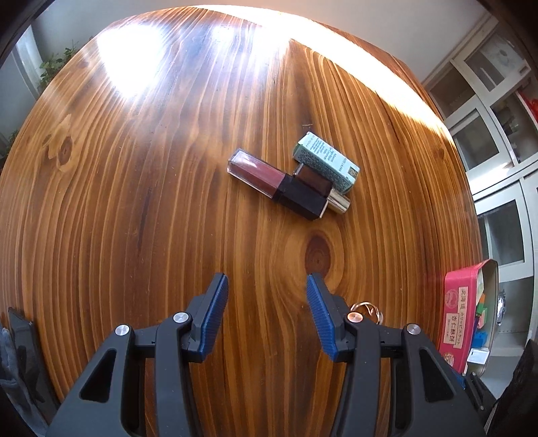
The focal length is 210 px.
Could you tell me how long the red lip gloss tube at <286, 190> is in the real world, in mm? Approximately 92 mm.
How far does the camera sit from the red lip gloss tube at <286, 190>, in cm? Approximately 17 cm.
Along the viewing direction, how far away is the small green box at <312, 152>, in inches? Approximately 7 in.
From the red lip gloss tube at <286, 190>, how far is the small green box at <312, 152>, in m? Approximately 0.05 m.
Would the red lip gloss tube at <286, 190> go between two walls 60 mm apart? Yes.
